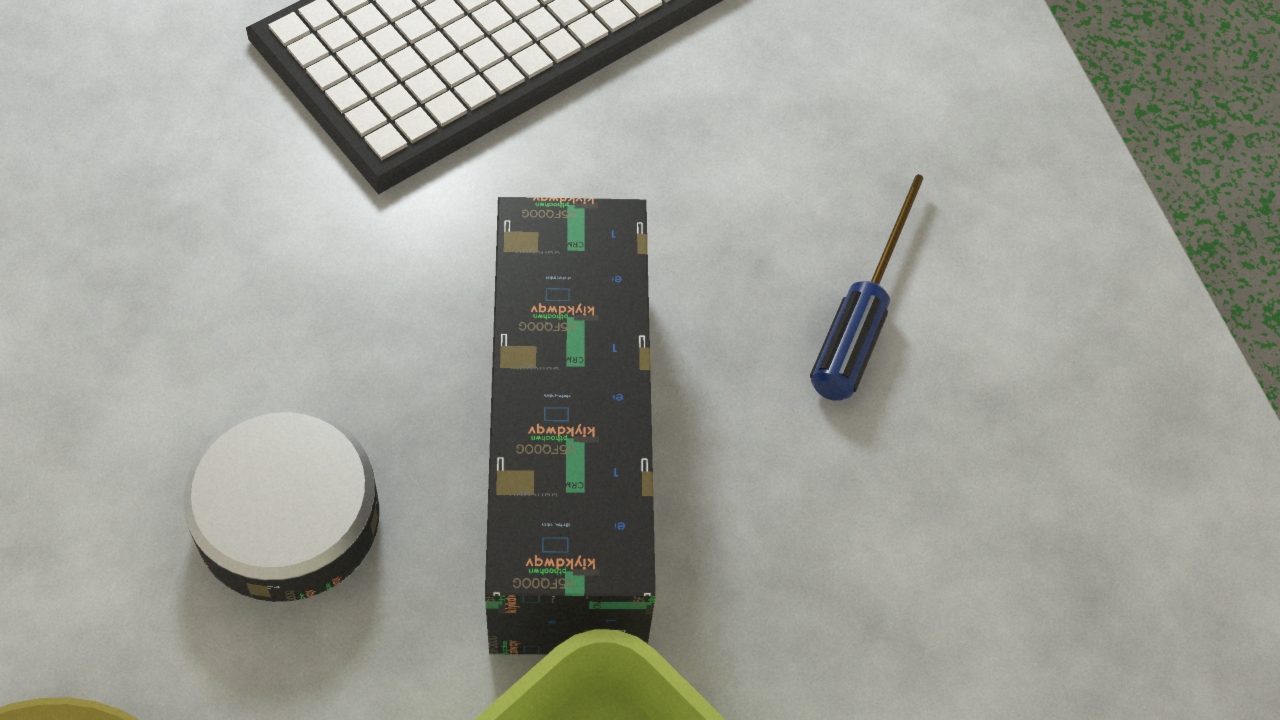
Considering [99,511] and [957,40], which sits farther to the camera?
[957,40]

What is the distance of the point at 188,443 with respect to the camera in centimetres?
78.0

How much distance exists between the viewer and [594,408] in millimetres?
720

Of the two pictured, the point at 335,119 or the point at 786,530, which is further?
the point at 335,119

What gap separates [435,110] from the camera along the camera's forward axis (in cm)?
86.8

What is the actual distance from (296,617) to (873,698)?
0.263 meters

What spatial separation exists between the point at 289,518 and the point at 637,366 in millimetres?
169

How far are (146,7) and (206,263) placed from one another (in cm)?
17.9

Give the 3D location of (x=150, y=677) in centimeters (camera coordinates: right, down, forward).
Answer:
(-21.6, 14.0, 72.1)

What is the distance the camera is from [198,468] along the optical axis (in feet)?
2.412

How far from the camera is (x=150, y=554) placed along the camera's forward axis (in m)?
0.751

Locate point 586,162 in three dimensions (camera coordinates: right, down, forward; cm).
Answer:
(-2.9, -10.6, 87.7)

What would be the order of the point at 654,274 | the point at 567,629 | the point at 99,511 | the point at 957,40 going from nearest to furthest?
the point at 567,629
the point at 99,511
the point at 654,274
the point at 957,40

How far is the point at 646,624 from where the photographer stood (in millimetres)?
705

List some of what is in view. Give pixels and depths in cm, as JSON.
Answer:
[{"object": "can", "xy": [282, 505], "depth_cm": 72.8}, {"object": "screwdriver", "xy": [857, 323], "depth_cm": 80.8}]

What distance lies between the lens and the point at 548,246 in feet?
2.499

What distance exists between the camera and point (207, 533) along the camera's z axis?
2.361 feet

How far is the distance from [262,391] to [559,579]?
206 mm
